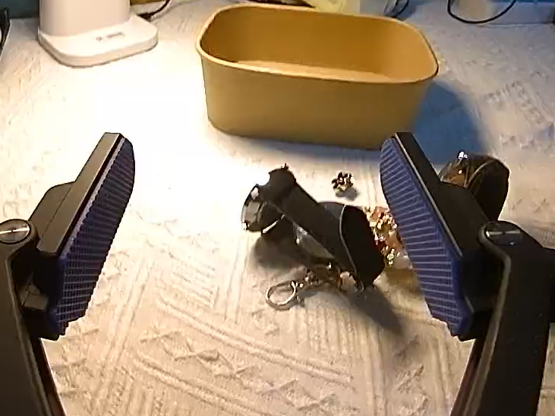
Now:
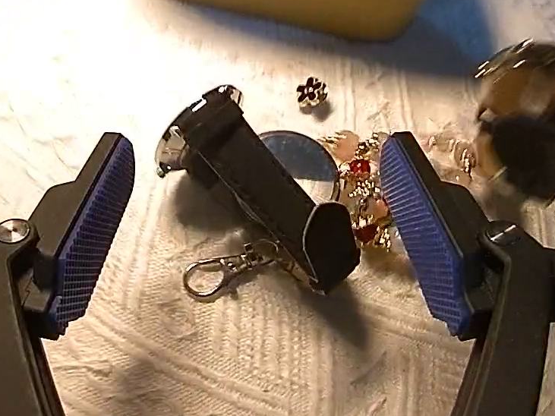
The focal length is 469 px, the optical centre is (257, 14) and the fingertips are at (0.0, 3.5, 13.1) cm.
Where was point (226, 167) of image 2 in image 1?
[287, 210]
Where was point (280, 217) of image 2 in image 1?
[325, 233]
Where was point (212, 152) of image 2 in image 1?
[277, 203]
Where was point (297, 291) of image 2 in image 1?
[347, 300]
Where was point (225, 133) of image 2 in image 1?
[285, 192]
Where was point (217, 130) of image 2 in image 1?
[280, 190]
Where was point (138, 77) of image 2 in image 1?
[219, 182]
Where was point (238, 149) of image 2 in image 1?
[294, 200]
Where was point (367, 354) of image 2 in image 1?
[403, 337]
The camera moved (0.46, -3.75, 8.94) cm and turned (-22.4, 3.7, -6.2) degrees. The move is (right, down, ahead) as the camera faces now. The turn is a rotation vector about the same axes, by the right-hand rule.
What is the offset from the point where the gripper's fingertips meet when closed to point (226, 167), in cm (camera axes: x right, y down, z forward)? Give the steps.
In image 1: (287, 210)
Lens distortion: too large to triangulate
Depth ≈ 12.9 cm
Right of the camera ≈ -0.9 cm
Down from the camera ≈ 4.4 cm
Offset = (right, down, depth) − fingertips = (-0.9, 4.4, 12.9) − (0.0, 3.5, 13.1) = (-0.9, 0.9, -0.2) cm
Between the fingers? yes
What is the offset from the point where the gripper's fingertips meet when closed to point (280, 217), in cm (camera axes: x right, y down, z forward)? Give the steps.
In image 1: (325, 233)
Lens distortion: too large to triangulate
Depth ≈ 12.3 cm
Right of the camera ≈ 0.7 cm
Down from the camera ≈ 5.7 cm
Offset = (right, down, depth) − fingertips = (0.7, 5.7, 12.3) − (0.0, 3.5, 13.1) = (0.7, 2.2, -0.8) cm
Between the fingers? no
